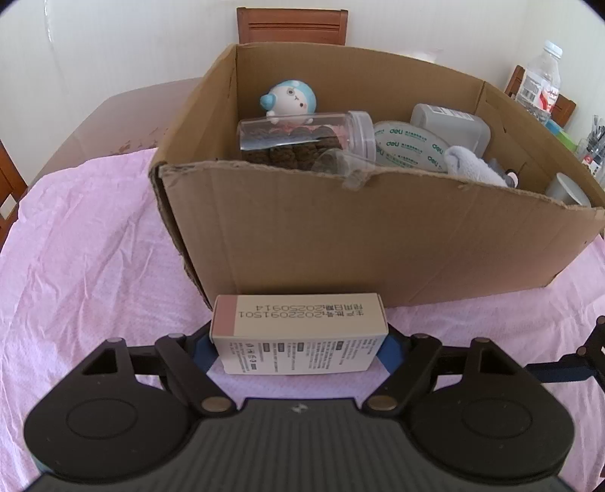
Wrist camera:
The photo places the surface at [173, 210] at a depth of 9.1 centimetres.
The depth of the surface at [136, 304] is 15.9 centimetres.
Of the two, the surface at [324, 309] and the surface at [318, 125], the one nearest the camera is the surface at [324, 309].
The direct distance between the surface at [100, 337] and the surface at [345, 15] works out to 111.1 centimetres.
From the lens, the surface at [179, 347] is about 8.7 centimetres away.
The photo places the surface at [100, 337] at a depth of 14.0 centimetres.
